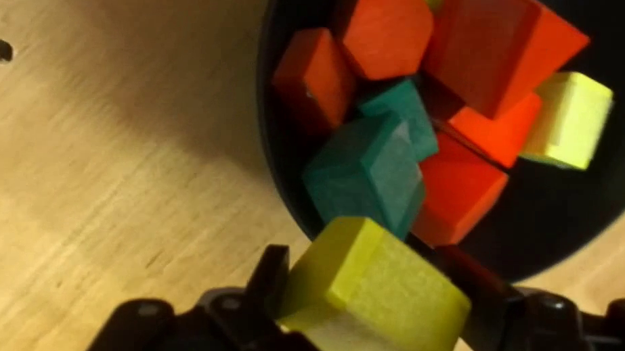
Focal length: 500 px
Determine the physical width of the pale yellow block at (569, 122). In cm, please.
Approx. 3 cm.

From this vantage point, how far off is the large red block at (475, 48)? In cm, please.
Approx. 18 cm.

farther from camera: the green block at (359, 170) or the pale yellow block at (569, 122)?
The pale yellow block.

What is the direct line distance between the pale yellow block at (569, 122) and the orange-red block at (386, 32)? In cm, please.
Approx. 8 cm.

